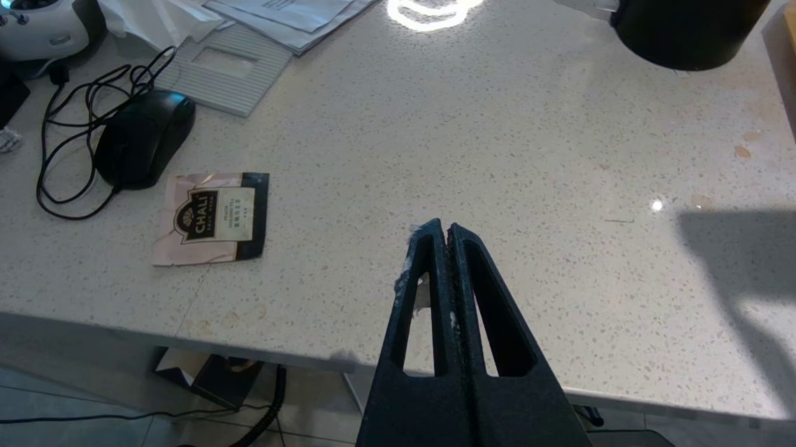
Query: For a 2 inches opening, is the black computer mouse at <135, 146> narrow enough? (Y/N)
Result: N
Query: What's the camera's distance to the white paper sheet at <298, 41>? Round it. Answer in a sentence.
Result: I'd estimate 19 inches.
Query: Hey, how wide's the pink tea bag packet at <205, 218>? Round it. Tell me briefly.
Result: Looks like 4 inches.
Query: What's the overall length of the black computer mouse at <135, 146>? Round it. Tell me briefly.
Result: Somewhere around 4 inches.
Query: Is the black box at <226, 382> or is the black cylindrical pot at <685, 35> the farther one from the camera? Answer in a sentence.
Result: That would be the black box.
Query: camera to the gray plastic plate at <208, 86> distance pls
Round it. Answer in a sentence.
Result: The gray plastic plate at <208, 86> sits about 18 inches away.
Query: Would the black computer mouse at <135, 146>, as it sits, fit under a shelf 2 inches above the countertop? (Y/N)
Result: Y
